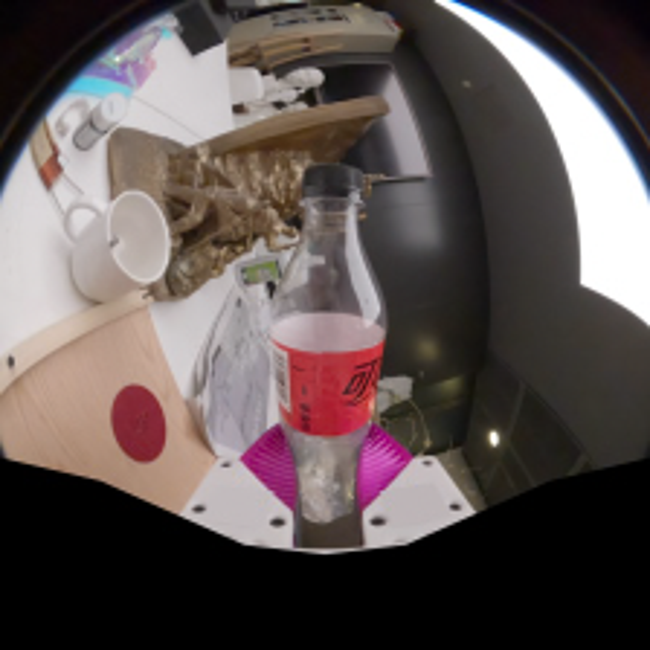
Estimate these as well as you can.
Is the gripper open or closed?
Closed around a bottle, or nearly so.
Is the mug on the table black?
No, it's white.
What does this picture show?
A clear plastic bottle with a red label and black cap is upright in front of the gripper, with a white mug, a brown sculpted object and other items on a white table behind it.
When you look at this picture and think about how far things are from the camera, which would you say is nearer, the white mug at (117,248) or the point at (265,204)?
white mug at (117,248)
